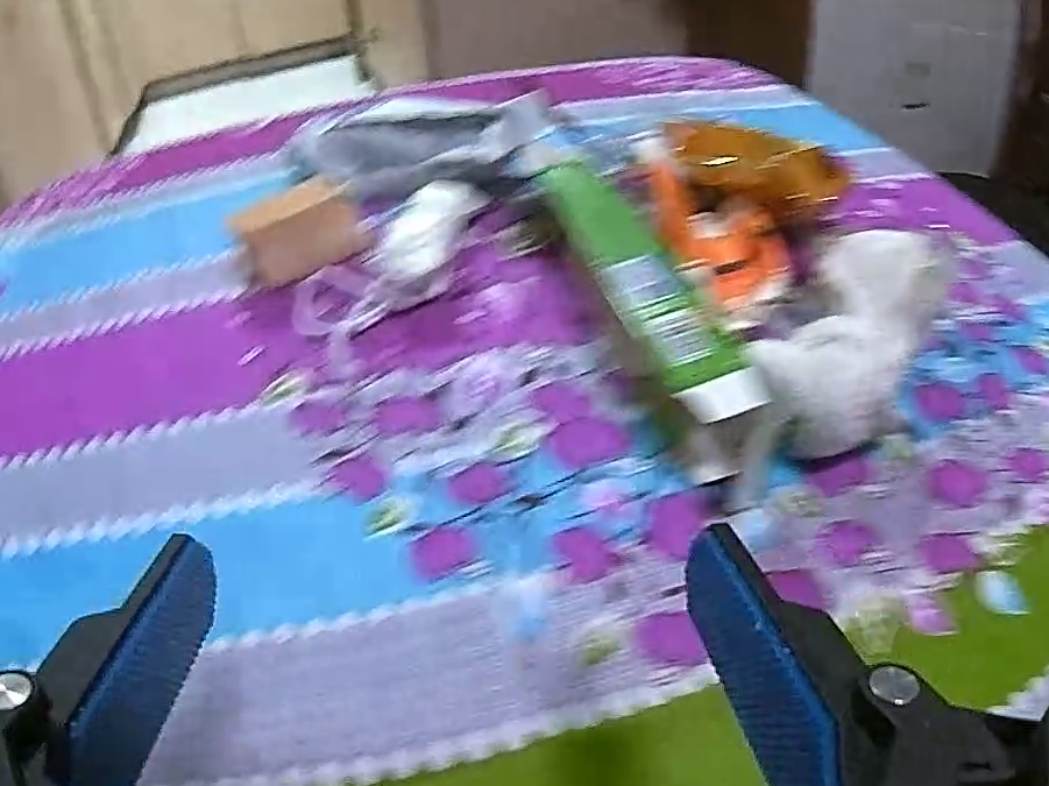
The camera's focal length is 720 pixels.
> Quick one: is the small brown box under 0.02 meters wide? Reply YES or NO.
NO.
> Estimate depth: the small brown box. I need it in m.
By my estimate, the small brown box is 0.296 meters from the camera.
